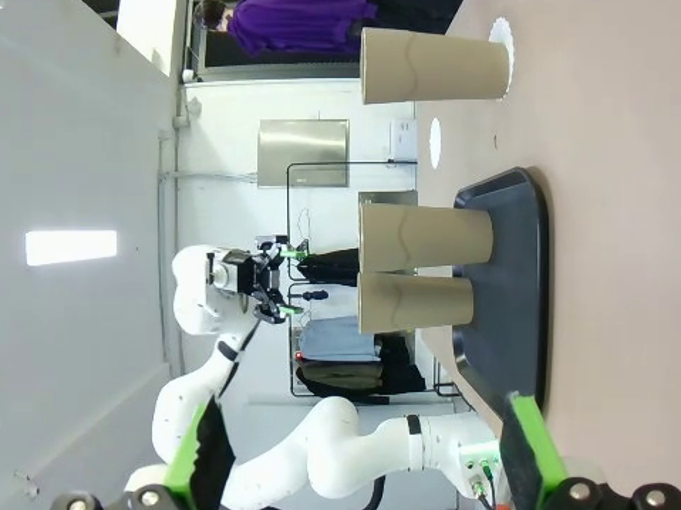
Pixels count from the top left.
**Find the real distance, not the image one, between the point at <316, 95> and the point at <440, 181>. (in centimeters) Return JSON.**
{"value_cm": 358.4}

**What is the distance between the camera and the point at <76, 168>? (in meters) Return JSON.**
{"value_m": 2.743}

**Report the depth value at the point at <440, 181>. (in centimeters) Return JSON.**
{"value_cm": 92.3}

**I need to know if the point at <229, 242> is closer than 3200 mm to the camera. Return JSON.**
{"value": false}

